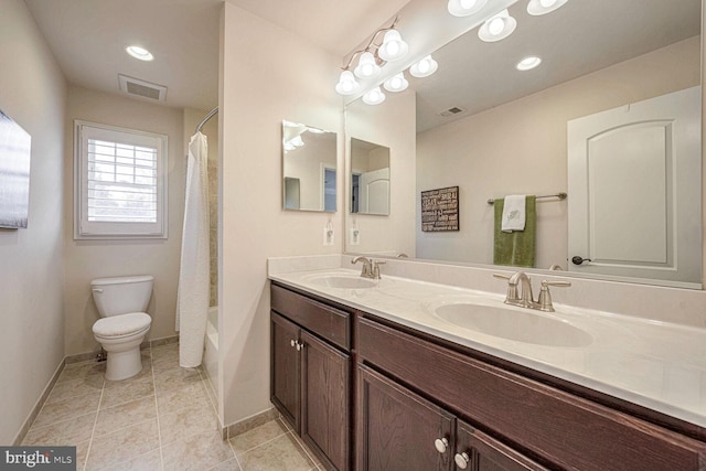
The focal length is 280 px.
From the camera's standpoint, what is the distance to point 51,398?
1.87 m

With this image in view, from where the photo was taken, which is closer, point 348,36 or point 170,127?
point 348,36

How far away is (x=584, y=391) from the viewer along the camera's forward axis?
53cm

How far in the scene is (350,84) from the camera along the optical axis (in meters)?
1.84

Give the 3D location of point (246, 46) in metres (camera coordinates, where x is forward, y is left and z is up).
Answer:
(1.60, 0.61, 1.08)

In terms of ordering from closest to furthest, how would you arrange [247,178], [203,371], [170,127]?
[247,178] → [203,371] → [170,127]

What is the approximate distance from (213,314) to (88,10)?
216cm

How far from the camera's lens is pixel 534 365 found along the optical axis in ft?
1.90

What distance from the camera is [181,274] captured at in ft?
6.55

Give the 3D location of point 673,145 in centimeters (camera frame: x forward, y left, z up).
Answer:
(84, -97, 27)

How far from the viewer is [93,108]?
96.1 inches

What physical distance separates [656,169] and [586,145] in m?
0.20

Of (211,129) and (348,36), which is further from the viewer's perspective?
(211,129)

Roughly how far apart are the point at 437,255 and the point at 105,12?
231 cm

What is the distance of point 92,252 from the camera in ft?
7.97

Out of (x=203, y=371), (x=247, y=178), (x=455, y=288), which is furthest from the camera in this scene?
(x=203, y=371)

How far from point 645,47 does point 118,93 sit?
350 cm

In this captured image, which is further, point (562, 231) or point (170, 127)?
point (170, 127)

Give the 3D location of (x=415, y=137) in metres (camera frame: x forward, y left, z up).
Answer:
(1.57, -0.35, 0.55)

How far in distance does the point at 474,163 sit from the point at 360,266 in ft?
3.14

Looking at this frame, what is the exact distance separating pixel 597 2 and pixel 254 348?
7.08 ft

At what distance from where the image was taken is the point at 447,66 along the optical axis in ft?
4.67

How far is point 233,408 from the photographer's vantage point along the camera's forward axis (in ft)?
5.15
